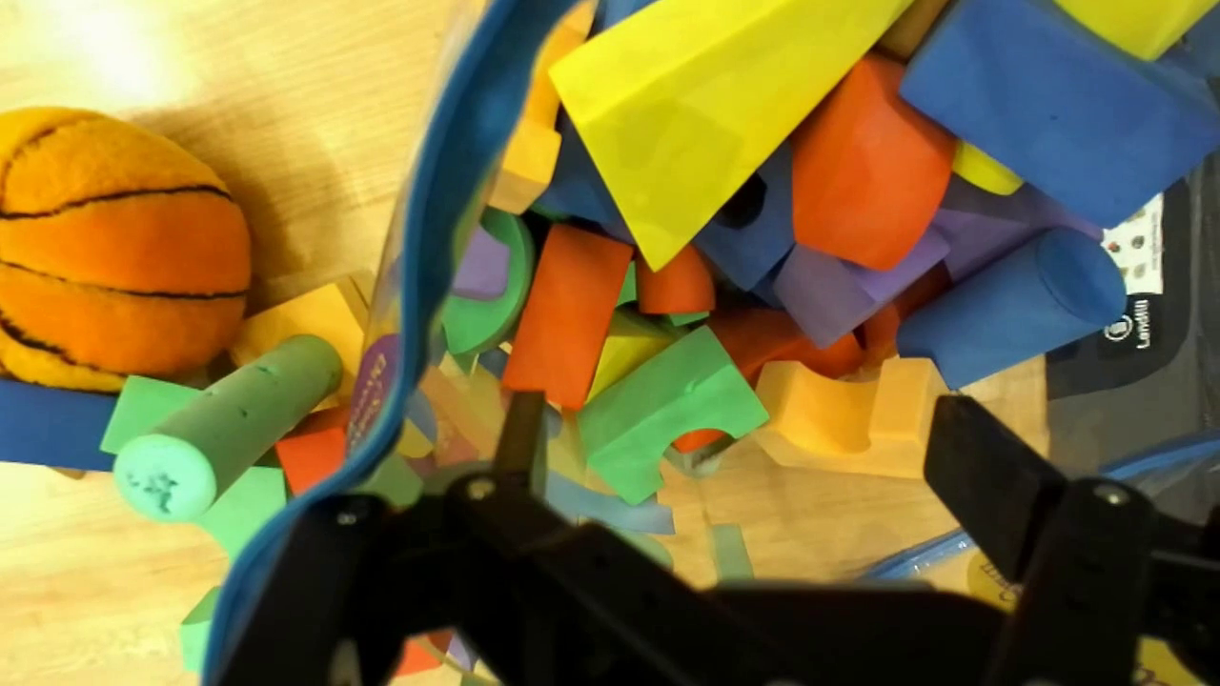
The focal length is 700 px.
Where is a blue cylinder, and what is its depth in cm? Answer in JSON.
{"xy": [1044, 298], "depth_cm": 23.9}
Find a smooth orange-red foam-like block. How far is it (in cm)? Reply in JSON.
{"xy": [582, 265], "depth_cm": 29.1}
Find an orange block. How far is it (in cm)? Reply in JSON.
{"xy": [874, 151], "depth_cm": 21.2}
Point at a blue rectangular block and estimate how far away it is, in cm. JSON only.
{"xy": [1094, 120], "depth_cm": 19.1}
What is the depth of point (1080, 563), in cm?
9.1
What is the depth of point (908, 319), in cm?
29.8
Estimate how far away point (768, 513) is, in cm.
42.4
